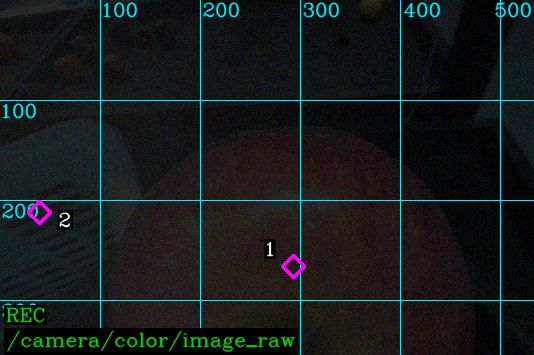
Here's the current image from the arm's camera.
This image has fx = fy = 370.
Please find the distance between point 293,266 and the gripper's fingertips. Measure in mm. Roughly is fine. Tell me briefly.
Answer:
My estimate: 46 millimeters.
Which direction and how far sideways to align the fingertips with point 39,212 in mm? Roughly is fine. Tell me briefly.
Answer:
From here, 152 millimeters to the left.
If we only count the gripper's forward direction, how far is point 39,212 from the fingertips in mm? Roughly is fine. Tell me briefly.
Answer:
124 millimeters ahead.
